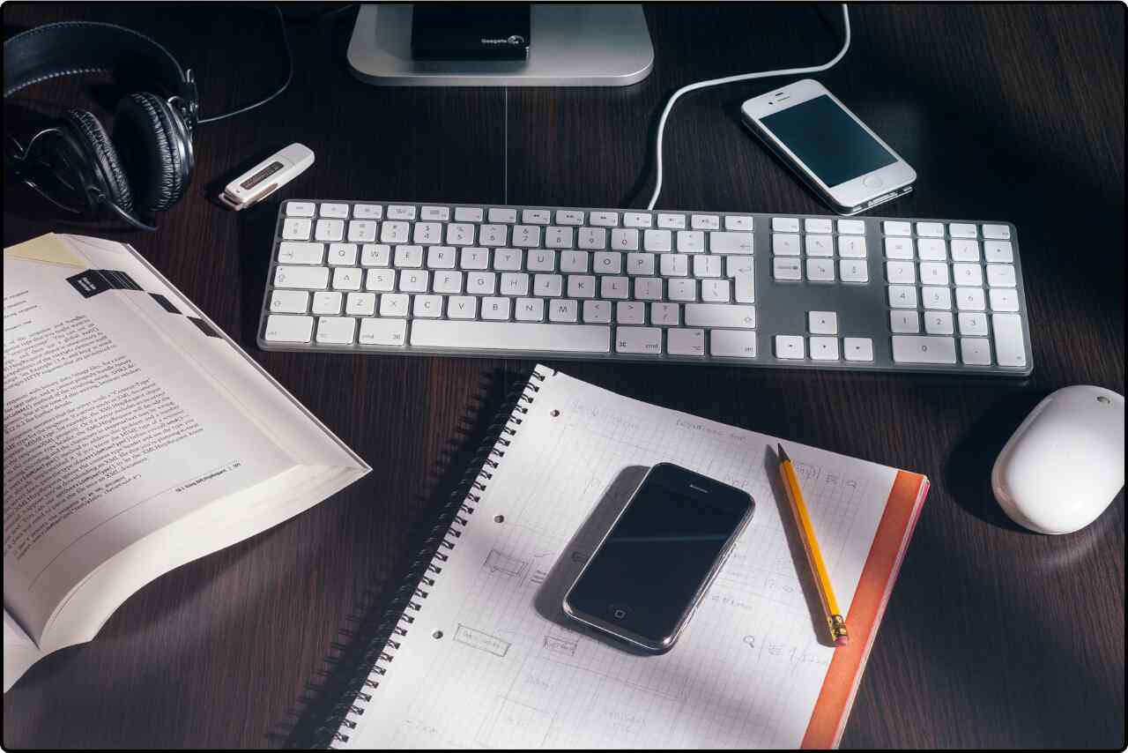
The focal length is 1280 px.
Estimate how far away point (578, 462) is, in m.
0.667
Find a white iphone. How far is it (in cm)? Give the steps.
Pixel: (828, 147)
Edge pixels: (753, 97), (902, 194)
Apparent size = √((902 − 753)² + (194 − 97)²) = 178 px
Physical size ≈ 10.9 cm
Distance = focal length × physical size ÷ apparent size = 1280 × 10.9 ÷ 178 = 78.4 cm
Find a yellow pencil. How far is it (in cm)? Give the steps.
Pixel: (811, 548)
Edge pixels: (777, 445), (842, 644)
Apparent size = √((842 − 777)² + (644 − 445)²) = 209 px
Physical size ≈ 10.4 cm
Distance = focal length × physical size ÷ apparent size = 1280 × 10.4 ÷ 209 = 63.7 cm
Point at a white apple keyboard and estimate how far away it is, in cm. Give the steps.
Pixel: (648, 285)
Edge pixels: (270, 273), (1026, 307)
Apparent size = √((1026 − 270)² + (307 − 273)²) = 757 px
Physical size ≈ 42.4 cm
Distance = focal length × physical size ÷ apparent size = 1280 × 42.4 ÷ 757 = 71.7 cm
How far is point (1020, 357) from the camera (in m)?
0.699
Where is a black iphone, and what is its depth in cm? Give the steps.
Pixel: (659, 558)
Edge pixels: (600, 630), (717, 481)
Apparent size = √((717 − 600)² + (630 − 481)²) = 189 px
Physical size ≈ 9.3 cm
Distance = focal length × physical size ÷ apparent size = 1280 × 9.3 ÷ 189 = 63.0 cm
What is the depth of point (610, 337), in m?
0.706
